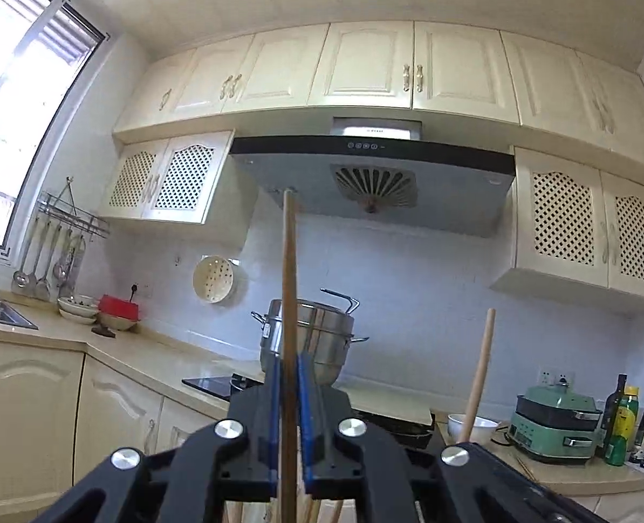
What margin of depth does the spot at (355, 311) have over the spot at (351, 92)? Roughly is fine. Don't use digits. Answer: Twenty-four centimetres
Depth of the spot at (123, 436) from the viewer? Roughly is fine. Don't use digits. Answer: Seventy-eight centimetres
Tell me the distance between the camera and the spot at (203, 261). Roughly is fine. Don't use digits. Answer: One hundred fifty centimetres
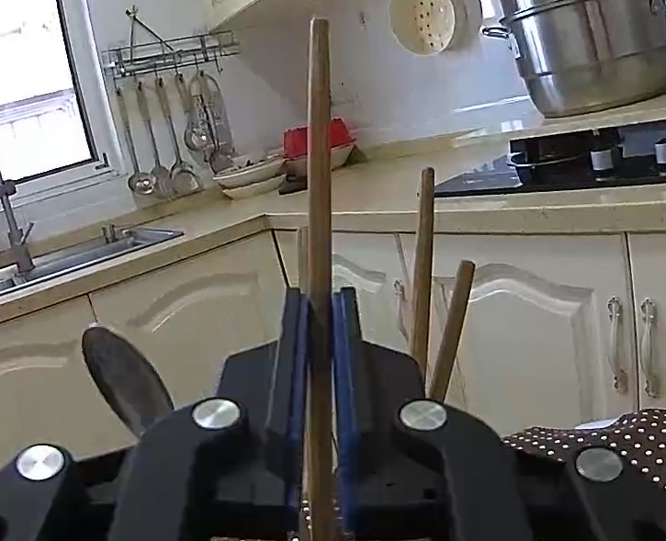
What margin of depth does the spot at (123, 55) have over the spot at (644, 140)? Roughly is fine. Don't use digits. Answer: Eighty-three centimetres
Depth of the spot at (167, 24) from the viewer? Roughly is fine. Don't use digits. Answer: One hundred sixty-one centimetres
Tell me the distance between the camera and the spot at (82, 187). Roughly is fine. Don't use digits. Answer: One hundred fifty-two centimetres
